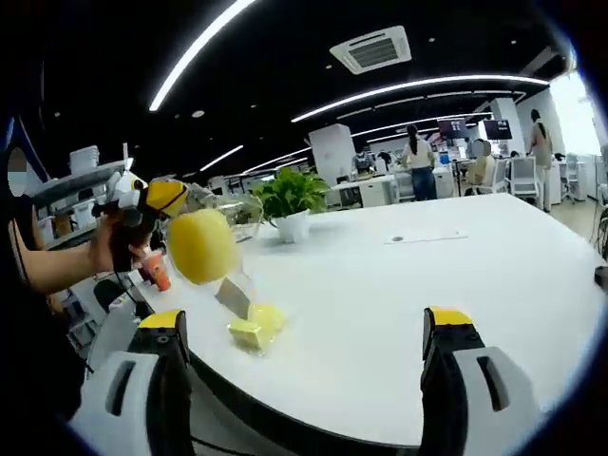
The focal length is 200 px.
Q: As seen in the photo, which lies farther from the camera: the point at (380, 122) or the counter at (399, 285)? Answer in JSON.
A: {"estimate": "point at (380, 122)"}
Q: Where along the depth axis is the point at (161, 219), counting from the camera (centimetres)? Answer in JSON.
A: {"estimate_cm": 20.1}
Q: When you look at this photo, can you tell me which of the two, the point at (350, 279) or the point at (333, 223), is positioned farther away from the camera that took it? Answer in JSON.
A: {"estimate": "point at (333, 223)"}
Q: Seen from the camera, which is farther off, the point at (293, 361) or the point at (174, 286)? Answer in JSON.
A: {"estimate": "point at (174, 286)"}
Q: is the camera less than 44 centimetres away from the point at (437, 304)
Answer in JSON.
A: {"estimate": true}
